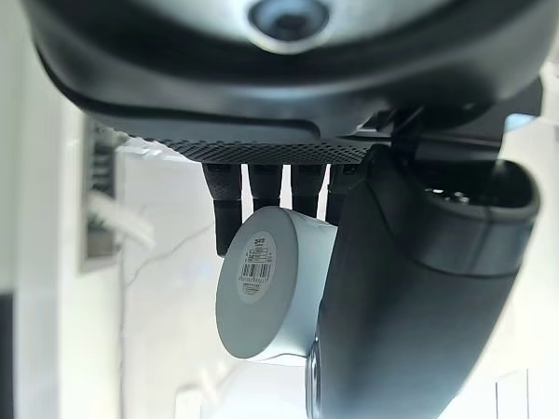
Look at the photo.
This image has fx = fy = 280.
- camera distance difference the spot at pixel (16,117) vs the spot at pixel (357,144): 23.0 cm
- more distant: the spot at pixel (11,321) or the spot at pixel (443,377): the spot at pixel (11,321)
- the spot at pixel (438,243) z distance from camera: 5.5 cm
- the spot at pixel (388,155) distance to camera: 6.3 cm
